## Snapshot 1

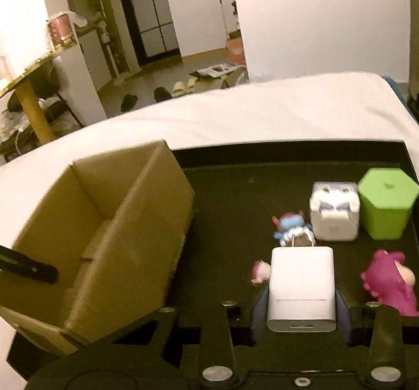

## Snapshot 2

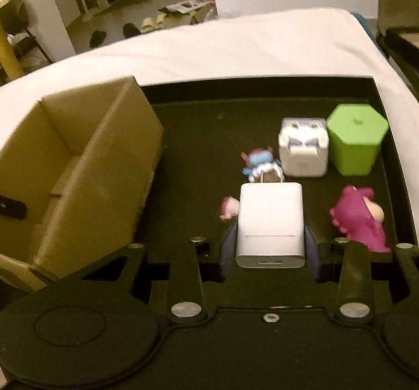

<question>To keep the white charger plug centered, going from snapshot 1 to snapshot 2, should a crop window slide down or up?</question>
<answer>up</answer>
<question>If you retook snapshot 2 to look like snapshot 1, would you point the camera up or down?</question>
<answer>up</answer>
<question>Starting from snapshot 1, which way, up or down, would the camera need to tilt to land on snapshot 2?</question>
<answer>down</answer>
